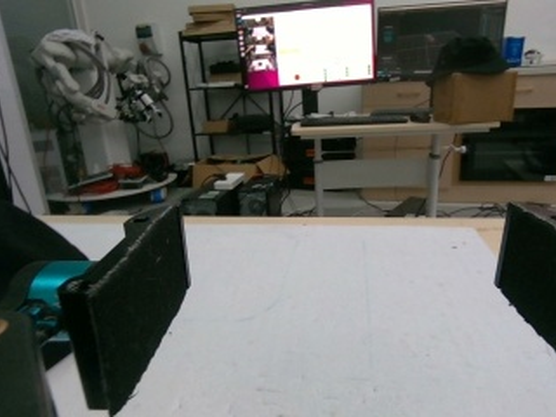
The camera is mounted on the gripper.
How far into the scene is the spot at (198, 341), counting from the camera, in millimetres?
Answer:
260mm
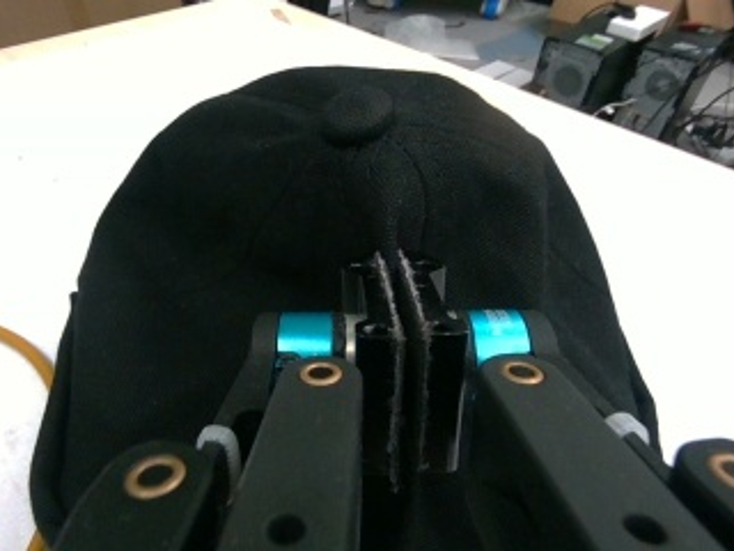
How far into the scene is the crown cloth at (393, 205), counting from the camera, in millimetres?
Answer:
119mm
